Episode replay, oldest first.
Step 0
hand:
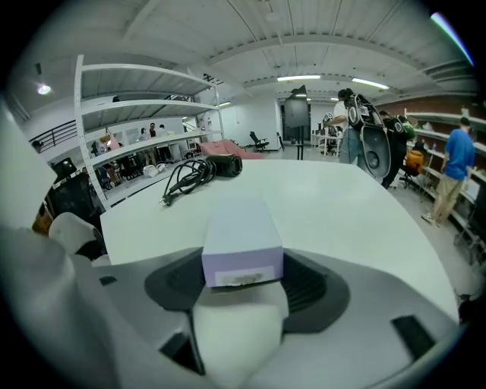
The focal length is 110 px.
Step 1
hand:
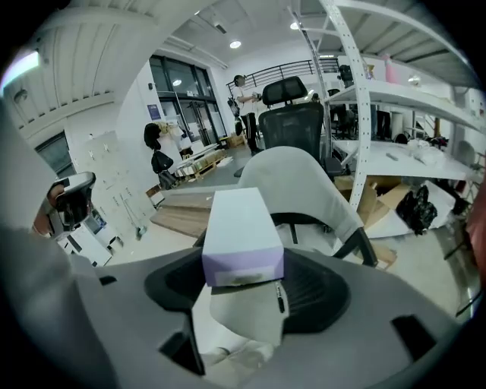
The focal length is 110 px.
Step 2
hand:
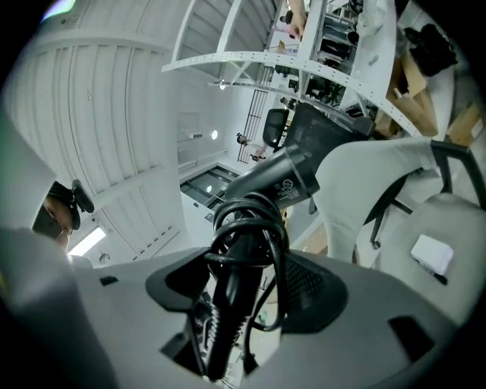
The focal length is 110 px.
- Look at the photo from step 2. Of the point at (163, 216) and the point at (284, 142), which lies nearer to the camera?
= point at (284, 142)
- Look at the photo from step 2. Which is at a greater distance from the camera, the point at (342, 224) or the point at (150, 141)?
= point at (150, 141)
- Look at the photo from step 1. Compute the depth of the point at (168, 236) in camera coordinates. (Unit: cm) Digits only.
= 136.2
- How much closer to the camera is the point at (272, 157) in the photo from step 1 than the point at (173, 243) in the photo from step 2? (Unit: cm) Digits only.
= 222.2
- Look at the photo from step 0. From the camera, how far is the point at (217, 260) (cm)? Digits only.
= 7.7
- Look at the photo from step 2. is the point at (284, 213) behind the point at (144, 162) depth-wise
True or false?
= true
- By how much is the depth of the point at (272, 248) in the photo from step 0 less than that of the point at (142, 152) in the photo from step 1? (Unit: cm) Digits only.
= 196.0
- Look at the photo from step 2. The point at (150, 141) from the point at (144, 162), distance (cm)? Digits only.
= 36.1
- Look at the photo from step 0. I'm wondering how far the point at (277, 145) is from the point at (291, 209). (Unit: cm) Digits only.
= 559.7
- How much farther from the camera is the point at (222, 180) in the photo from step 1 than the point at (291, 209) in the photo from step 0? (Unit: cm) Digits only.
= 155.2
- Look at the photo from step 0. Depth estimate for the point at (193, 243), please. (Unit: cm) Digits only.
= 14.2
